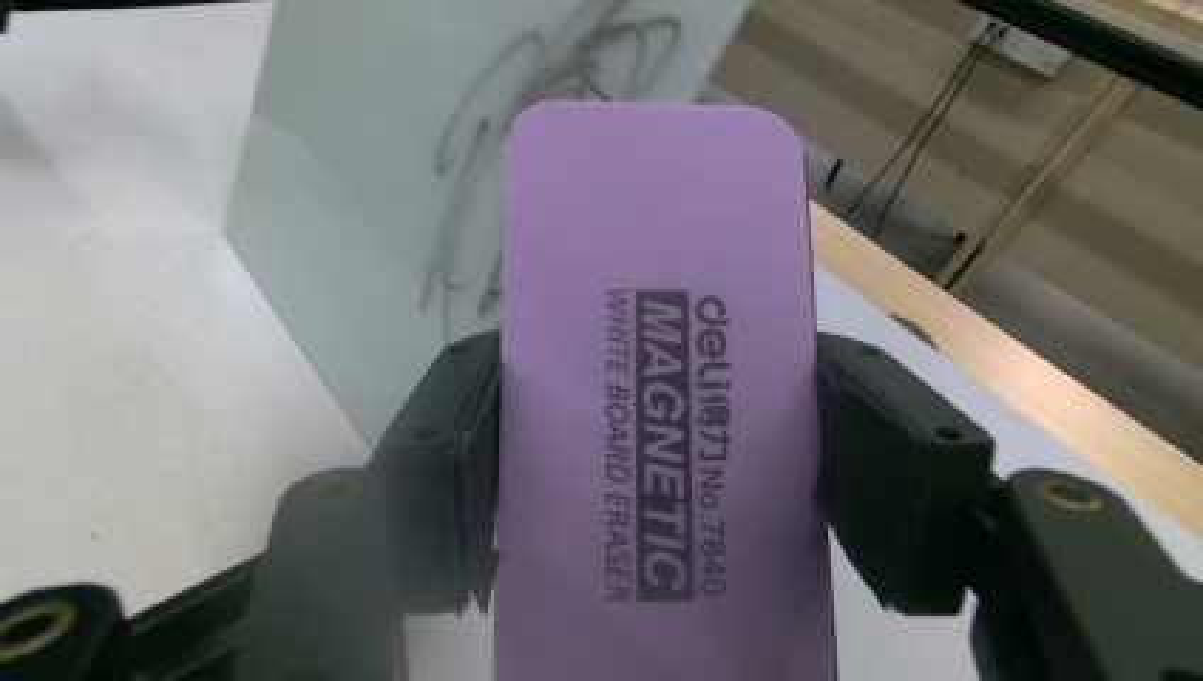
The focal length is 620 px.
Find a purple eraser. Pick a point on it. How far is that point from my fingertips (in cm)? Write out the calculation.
Where the fingertips would meet: pixel (649, 376), depth ≈ 11.2 cm
Purple eraser: pixel (665, 568), depth ≈ 7.8 cm
Ahead = object depth - fingertip depth = 7.8 - 11.2 = -3.4 cm
Right of the fingertips ≈ -0.1 cm
Down from the fingertips ≈ 2.3 cm
Distance = √(ahead² + right² + down²) = √((-3.4)² + (-0.1)² + 2.3²) = 4.1 cm
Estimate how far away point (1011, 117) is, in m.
1.22
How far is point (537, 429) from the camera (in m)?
0.08
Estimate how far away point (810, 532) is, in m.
0.08
